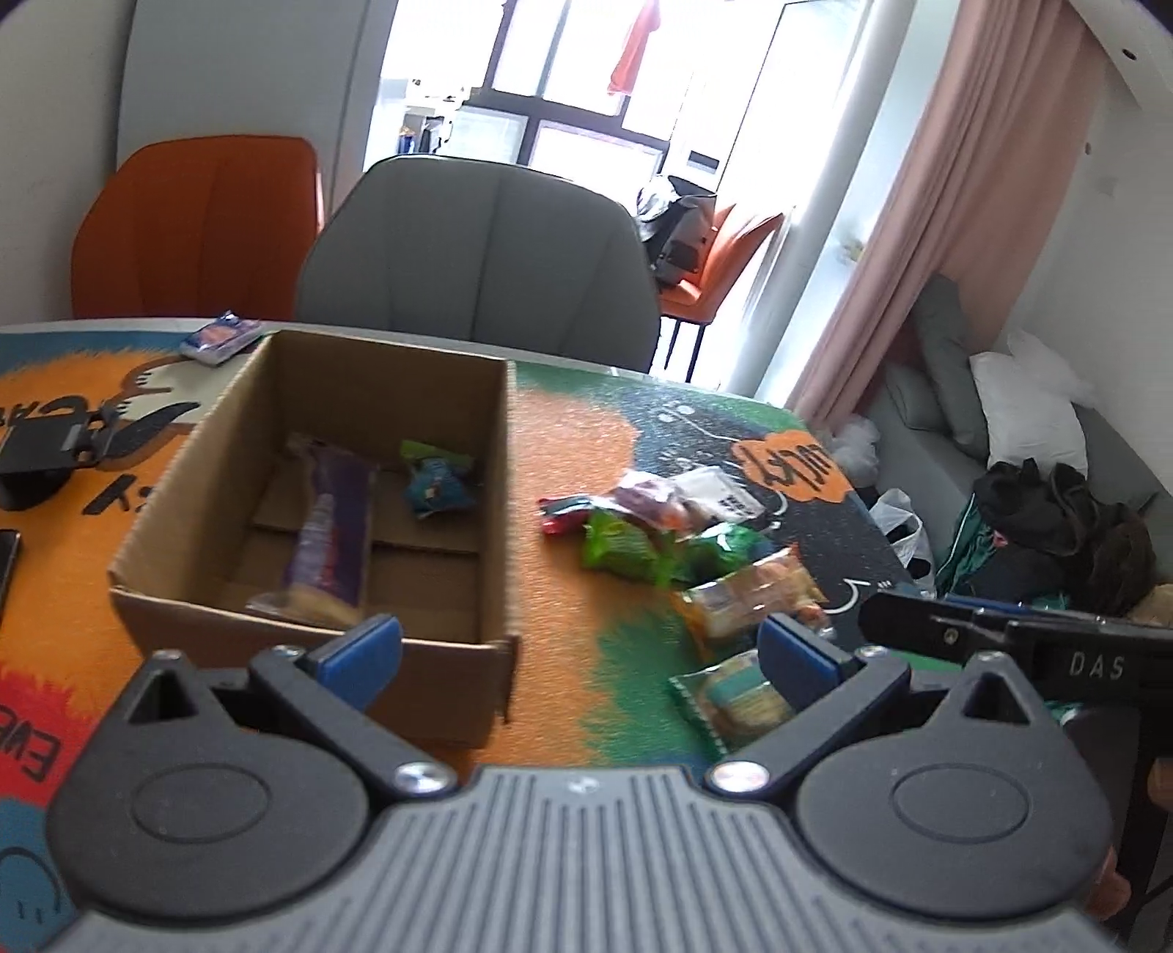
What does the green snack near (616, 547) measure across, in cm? 3.3cm
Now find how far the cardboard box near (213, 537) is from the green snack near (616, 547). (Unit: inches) 9.2in
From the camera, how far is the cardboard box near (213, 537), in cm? 22.6cm
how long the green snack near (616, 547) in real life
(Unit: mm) 53mm
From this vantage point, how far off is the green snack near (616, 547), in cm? 33.9cm
